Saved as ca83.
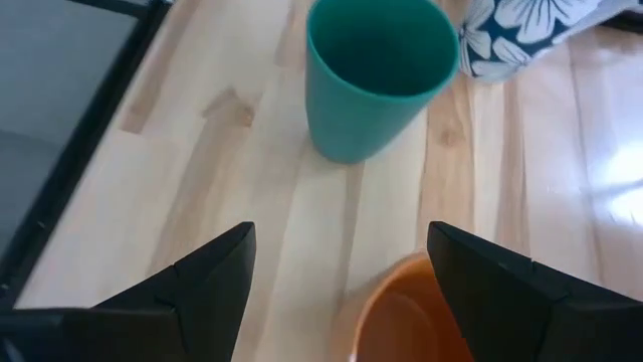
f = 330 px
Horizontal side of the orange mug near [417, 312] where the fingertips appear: left
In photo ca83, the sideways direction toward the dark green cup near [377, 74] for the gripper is right.
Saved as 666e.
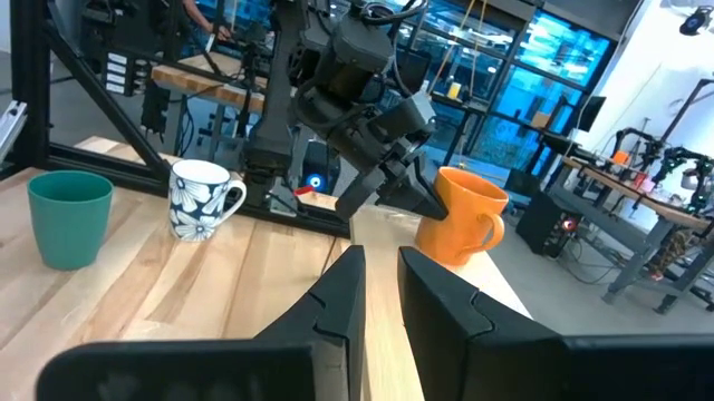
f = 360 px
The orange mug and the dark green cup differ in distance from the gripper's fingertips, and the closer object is the orange mug.
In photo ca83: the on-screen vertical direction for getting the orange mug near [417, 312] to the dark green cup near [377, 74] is up
